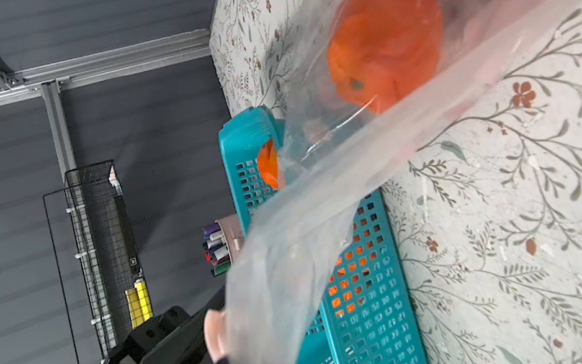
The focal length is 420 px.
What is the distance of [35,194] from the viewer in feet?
2.74

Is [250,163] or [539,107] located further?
[250,163]

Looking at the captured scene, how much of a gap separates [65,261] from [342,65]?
78.8 cm

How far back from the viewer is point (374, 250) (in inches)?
16.76

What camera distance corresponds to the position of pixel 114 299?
82.5cm

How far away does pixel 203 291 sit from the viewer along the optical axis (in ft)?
2.93

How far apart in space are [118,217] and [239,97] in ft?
1.05

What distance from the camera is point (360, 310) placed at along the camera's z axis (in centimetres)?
41.1

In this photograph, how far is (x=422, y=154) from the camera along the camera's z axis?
1.193 ft

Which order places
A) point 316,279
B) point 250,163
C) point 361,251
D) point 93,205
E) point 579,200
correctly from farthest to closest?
point 93,205 → point 250,163 → point 361,251 → point 579,200 → point 316,279

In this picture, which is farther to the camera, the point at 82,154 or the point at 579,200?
the point at 82,154

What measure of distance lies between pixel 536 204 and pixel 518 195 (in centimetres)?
1.2

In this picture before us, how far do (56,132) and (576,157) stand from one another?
0.90 metres

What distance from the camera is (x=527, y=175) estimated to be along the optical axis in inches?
10.96

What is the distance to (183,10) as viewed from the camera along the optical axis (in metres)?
0.85

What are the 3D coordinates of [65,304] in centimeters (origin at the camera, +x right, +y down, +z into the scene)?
(-45.8, 22.8, 82.0)

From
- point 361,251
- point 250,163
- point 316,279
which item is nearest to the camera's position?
point 316,279

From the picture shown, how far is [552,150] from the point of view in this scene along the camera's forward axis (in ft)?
0.84

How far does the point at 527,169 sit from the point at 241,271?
0.791ft

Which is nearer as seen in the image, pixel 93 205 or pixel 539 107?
pixel 539 107

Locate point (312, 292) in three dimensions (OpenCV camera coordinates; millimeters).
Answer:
(4, 22, 95)

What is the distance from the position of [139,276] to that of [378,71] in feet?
2.06

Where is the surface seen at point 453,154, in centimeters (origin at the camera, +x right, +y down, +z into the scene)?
(12.0, -2.1, 33.0)
